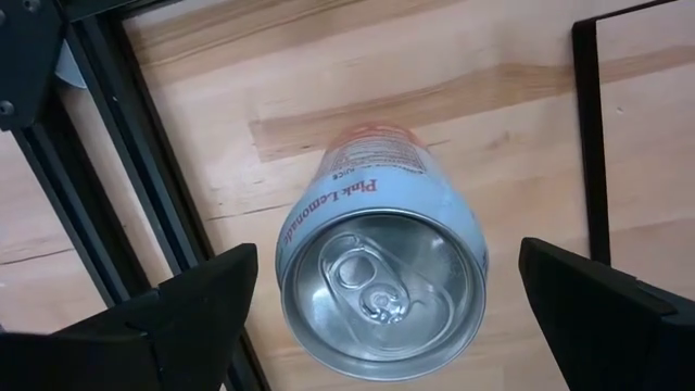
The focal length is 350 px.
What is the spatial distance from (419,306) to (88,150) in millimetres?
223

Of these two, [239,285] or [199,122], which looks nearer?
[239,285]

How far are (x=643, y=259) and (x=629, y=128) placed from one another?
8.4 centimetres

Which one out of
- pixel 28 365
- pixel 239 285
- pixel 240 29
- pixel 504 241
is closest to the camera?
pixel 28 365

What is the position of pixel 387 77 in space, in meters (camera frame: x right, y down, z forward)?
(0.020, -0.065, 0.190)

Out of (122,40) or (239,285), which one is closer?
(239,285)

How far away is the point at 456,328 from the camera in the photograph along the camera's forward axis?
0.096 meters

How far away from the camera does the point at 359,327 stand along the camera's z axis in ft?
0.321

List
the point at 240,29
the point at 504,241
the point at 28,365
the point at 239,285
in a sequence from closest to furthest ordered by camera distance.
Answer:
the point at 28,365 → the point at 239,285 → the point at 240,29 → the point at 504,241

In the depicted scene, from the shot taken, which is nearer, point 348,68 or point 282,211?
point 348,68

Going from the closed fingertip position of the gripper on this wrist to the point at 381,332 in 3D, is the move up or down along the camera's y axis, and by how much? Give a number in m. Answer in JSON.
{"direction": "down", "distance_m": 0.018}

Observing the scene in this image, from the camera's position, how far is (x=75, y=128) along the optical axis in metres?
0.209

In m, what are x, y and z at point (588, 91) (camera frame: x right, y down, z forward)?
(0.127, -0.057, 0.185)

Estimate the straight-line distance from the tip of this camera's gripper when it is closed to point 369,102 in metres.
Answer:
0.112

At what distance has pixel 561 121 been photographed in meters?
0.191

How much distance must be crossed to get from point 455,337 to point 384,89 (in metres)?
0.137

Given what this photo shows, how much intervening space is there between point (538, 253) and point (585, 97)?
13.7 centimetres

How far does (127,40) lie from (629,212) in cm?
30.1

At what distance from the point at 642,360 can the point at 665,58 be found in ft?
0.605

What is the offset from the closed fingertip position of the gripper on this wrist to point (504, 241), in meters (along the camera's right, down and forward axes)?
(0.085, 0.008, 0.107)

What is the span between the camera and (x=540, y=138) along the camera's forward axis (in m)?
0.195

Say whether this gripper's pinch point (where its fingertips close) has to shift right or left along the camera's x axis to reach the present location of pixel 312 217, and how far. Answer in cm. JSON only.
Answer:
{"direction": "left", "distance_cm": 2.0}

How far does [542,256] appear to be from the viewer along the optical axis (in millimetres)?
93

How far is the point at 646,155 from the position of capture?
0.193 metres

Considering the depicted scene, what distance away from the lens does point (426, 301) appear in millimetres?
94

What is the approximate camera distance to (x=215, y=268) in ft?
0.281

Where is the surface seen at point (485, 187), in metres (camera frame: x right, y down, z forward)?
(0.080, -0.006, 0.206)
